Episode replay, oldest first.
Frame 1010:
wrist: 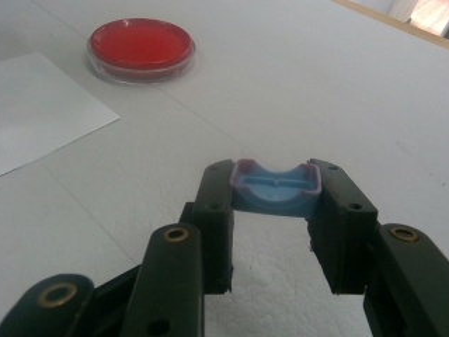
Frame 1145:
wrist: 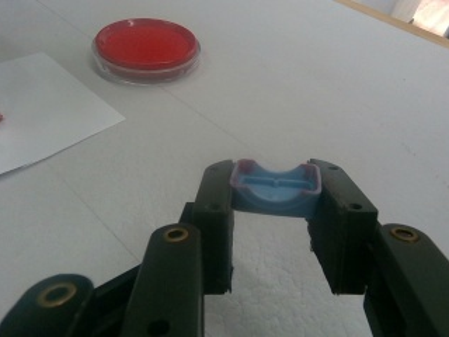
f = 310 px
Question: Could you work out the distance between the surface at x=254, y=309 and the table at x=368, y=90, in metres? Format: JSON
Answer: {"value_m": 0.206}

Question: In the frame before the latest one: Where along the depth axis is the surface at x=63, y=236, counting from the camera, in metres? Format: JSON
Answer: {"value_m": 0.141}

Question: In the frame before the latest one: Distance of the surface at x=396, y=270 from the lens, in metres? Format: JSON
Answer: {"value_m": 0.053}

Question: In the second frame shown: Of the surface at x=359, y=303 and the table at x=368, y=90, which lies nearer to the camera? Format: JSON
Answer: {"value": "surface at x=359, y=303"}

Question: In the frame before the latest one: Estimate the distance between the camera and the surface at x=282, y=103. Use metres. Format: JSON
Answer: {"value_m": 0.226}

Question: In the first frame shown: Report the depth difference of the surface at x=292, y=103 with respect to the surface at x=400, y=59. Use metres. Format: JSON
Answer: {"value_m": -0.068}

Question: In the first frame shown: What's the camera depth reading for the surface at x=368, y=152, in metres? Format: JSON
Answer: {"value_m": 0.198}

